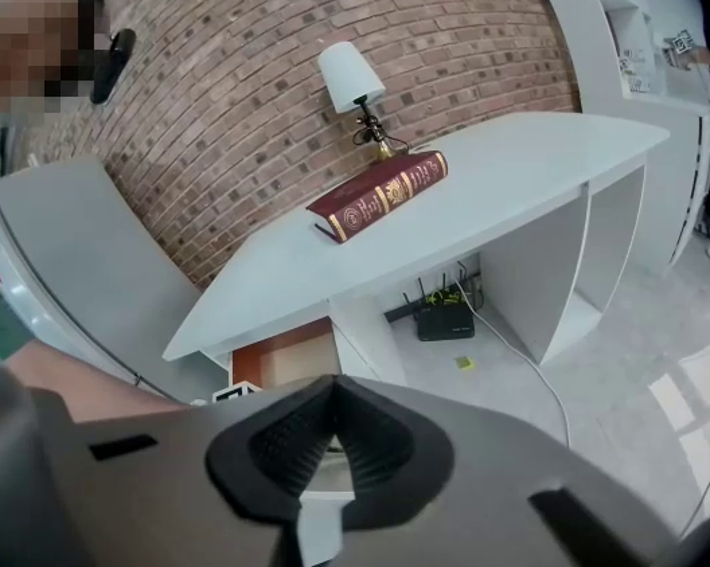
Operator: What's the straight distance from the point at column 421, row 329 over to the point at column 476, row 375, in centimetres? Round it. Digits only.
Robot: 30
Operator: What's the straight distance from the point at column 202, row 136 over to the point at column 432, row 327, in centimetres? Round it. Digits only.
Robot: 122
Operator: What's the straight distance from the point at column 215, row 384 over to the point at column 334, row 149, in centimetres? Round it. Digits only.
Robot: 105
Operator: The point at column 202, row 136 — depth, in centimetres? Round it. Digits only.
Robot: 51
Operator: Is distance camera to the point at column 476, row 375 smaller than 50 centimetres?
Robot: No.
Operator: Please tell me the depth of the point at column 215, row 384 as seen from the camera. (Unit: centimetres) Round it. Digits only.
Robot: 70
